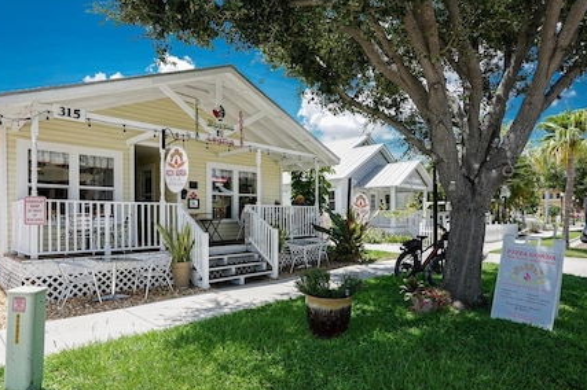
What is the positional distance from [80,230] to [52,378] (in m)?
5.16

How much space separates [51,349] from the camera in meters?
4.59

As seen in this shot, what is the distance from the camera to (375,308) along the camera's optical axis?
6.19 metres

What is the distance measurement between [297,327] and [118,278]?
4.33 m

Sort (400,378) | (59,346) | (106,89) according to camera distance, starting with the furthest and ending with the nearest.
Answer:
(106,89), (59,346), (400,378)

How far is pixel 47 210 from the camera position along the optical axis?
301 inches

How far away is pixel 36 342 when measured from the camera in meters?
3.29

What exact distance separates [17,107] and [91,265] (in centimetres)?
325

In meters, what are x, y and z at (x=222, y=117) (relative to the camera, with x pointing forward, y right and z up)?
(10.07, -1.82, 1.94)

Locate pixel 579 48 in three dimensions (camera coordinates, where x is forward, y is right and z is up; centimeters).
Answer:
(682, 484, 245)

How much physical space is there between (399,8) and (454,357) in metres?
4.33

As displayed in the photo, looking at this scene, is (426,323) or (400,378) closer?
(400,378)

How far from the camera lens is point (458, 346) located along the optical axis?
440cm

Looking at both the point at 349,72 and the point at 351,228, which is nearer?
the point at 349,72

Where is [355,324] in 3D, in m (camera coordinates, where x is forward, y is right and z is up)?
(5.32, 0.87, -1.83)

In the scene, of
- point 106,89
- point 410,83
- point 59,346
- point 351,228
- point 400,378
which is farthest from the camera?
point 351,228

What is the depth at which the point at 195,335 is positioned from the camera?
4.95 m

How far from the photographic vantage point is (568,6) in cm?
708

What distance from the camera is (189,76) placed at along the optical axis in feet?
29.7

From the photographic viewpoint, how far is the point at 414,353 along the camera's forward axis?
4.23 metres

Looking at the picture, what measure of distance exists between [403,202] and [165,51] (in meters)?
22.6

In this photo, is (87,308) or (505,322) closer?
(505,322)

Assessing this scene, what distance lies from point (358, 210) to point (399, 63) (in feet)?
23.5
